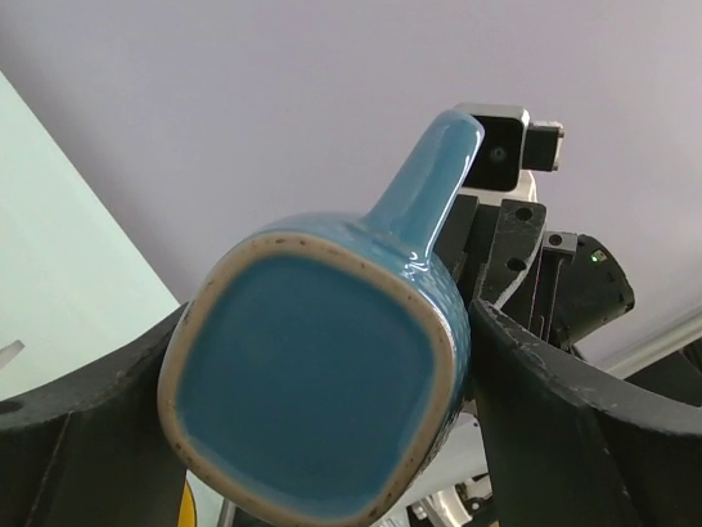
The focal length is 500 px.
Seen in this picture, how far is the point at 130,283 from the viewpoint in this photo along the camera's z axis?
65.3 cm

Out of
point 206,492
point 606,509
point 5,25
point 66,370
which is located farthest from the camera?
point 5,25

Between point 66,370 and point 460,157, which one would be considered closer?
point 460,157

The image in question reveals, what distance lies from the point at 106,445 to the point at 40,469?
0.057 feet

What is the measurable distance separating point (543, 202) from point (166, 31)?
61.1 centimetres

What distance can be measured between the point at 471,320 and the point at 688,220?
33.82 inches

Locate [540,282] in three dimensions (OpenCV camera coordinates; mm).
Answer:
(96, 9, 255)

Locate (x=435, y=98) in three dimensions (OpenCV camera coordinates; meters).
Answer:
(0.124, -0.243, 0.733)

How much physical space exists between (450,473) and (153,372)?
50.8cm

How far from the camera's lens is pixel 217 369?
0.321 feet

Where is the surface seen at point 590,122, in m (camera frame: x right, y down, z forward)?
(0.364, -0.214, 0.757)

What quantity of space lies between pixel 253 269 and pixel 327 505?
48 millimetres

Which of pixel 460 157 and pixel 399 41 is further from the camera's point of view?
pixel 399 41

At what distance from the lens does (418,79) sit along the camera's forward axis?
2.376ft

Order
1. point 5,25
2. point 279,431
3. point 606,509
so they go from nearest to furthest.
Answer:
point 606,509 < point 279,431 < point 5,25

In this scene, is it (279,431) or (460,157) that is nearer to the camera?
(279,431)

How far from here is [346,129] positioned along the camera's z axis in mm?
738

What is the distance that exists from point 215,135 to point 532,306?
60.2cm

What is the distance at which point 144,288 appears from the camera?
0.679m

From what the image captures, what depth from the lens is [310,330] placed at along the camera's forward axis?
0.094 metres

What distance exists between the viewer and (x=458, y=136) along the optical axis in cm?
14.1

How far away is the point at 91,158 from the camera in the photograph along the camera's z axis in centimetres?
72.3

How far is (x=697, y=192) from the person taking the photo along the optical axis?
0.799 m
